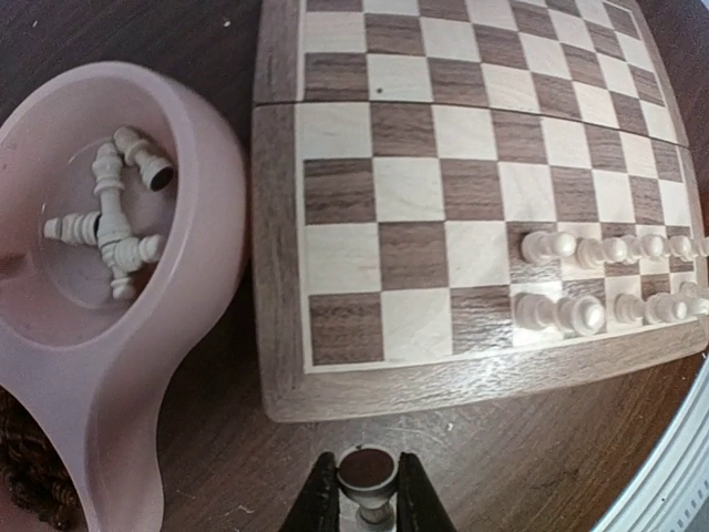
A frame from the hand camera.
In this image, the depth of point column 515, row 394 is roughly 164 millimetres.
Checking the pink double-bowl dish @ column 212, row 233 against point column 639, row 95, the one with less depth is the pink double-bowl dish @ column 212, row 233.
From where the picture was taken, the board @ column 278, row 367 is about 152 millimetres away.
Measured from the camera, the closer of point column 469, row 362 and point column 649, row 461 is point column 469, row 362.
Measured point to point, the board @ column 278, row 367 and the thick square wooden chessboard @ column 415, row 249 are 78 millimetres apart.
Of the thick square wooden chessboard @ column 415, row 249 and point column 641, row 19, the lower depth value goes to the thick square wooden chessboard @ column 415, row 249.
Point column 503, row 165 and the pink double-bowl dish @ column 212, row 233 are 136 millimetres apart.
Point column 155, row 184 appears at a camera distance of 155 millimetres.
